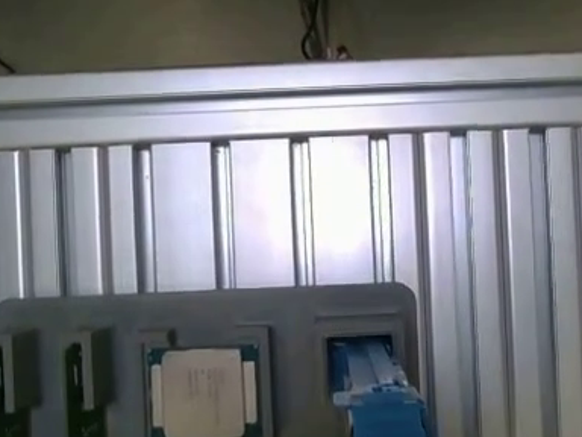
Question: How far apart, point to point, are the point at (x=385, y=137) and the chip at (x=203, y=390), in centimetres?
Answer: That's roughly 14.9 centimeters.

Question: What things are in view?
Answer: A grey holder, a processor chip, a blue part, thin upright parts in slots, a grooved metal surface and some cables are in view.

Question: What's the z-distance of the point at (x=391, y=154) from the camera, in centimetres?
Answer: I'd estimate 29.6 centimeters.

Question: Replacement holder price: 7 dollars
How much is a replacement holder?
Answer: 7 dollars

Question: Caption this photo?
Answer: A processor and other parts sit in a grey holder on a slotted metal surface.

Question: Depth of the chip at (x=203, y=390) from the viewer, in centimetres?
Answer: It's 27.3 centimeters away.

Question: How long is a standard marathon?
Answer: About 42.2 kilometres

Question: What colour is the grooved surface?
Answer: The grooved surface is silver.

Question: How far is the point at (x=21, y=173) to the point at (x=391, y=154), in centimetres?
Answer: The distance is about 18.5 centimeters.

